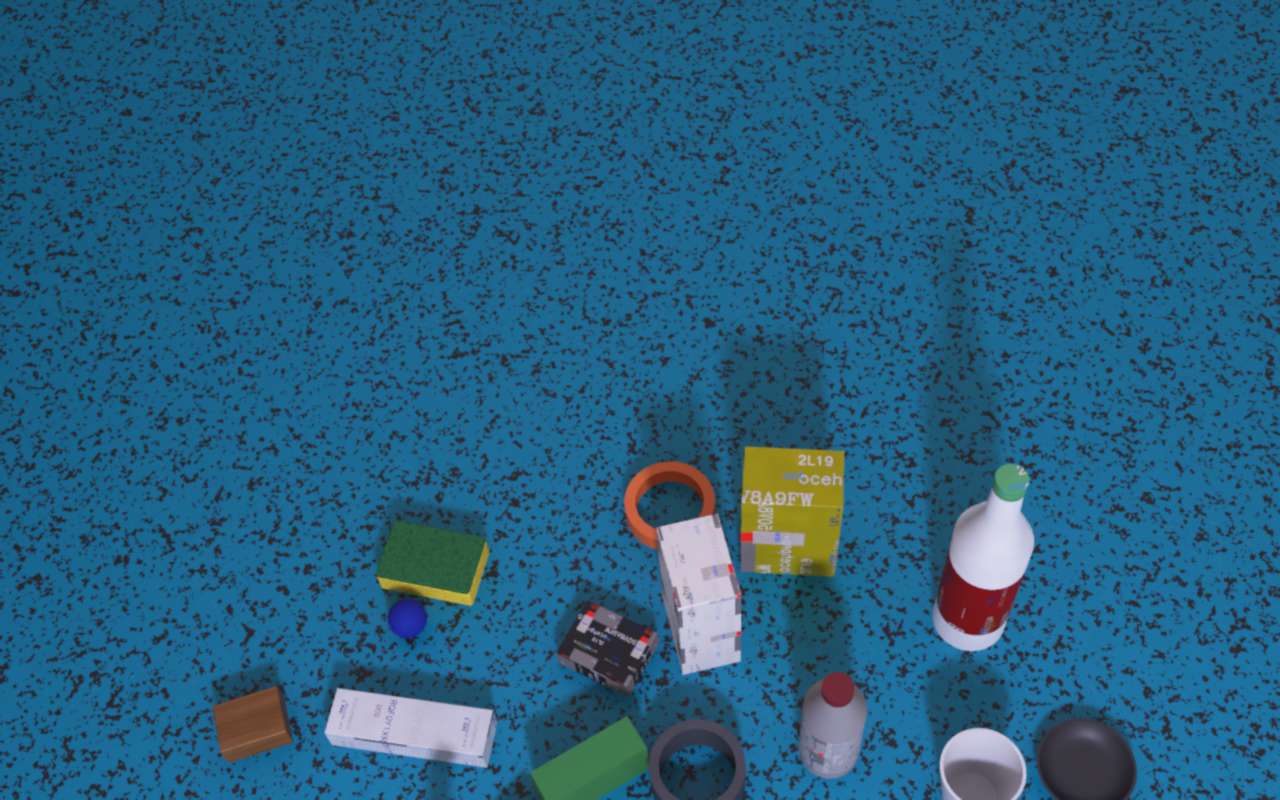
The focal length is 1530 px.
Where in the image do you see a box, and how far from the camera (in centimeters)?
(700,593), 147.5 centimeters

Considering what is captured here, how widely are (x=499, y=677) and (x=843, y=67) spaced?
961 mm

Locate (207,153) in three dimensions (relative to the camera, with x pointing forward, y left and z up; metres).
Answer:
(2.035, 0.576, 0.328)

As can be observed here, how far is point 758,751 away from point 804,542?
219mm

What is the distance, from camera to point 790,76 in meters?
2.06

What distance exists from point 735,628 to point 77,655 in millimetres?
716

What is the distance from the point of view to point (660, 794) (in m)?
1.49

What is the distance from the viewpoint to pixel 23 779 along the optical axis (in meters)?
1.58

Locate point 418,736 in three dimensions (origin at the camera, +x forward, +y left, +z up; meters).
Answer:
(1.547, 0.224, -0.340)

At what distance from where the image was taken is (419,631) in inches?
64.03

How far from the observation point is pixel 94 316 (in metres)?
1.90

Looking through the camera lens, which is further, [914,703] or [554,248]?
[554,248]

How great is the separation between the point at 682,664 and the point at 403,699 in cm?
28.9

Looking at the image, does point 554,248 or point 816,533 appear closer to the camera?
point 816,533

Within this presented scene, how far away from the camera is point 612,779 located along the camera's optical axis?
1519 millimetres

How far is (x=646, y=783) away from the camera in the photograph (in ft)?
5.07

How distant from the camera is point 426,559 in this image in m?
1.66

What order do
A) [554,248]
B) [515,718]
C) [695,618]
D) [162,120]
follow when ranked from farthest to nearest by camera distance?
[162,120] > [554,248] > [515,718] > [695,618]
